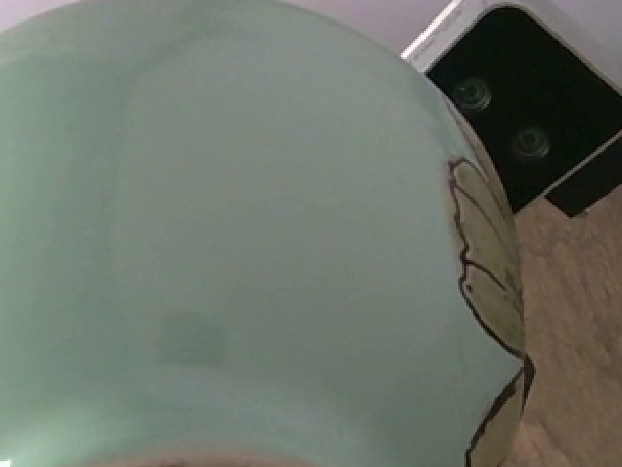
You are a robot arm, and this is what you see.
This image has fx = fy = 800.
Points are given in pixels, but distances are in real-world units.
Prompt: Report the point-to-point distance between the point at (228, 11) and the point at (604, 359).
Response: 36.9 centimetres.

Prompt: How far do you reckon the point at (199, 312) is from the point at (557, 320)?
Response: 42.4 centimetres.

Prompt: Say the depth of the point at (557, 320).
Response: 48.1 centimetres.

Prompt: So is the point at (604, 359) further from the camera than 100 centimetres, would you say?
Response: No.

